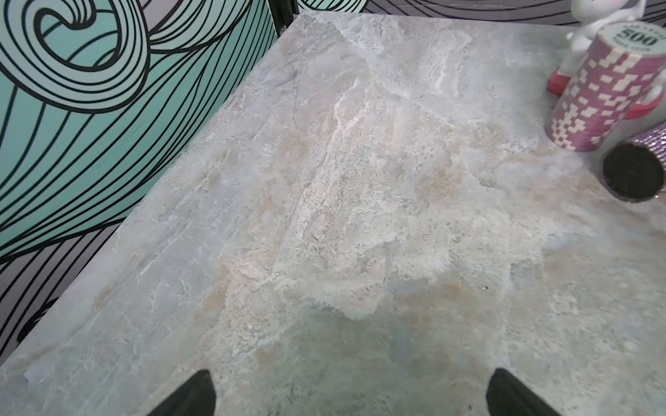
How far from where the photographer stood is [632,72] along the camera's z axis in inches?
6.08

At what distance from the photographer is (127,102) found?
0.829 ft

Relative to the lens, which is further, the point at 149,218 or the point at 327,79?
the point at 327,79

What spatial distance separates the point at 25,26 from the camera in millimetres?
193

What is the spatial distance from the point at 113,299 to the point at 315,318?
133 mm

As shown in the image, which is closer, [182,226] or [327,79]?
[182,226]

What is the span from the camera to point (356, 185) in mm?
214

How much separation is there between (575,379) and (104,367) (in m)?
0.247

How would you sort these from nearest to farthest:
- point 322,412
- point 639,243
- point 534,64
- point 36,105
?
point 322,412
point 639,243
point 36,105
point 534,64

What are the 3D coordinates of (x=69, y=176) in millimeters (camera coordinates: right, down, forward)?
(-197, -22, 227)

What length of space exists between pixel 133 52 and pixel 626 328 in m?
0.380

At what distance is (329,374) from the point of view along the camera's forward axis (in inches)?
5.65

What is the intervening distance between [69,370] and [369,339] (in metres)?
0.171

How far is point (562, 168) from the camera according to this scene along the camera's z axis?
0.194m

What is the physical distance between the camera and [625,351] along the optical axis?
0.128 m

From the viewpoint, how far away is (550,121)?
0.688ft

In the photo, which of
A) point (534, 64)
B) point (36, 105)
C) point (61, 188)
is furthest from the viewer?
point (534, 64)

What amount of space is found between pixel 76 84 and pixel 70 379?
0.186m

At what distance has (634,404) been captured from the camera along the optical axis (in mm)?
116

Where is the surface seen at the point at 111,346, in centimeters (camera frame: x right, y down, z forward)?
(-12.9, 7.6, 17.2)

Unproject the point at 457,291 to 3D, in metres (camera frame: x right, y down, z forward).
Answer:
(0.072, 0.045, 0.157)

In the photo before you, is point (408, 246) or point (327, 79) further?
point (327, 79)

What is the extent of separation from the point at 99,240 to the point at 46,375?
0.373 ft
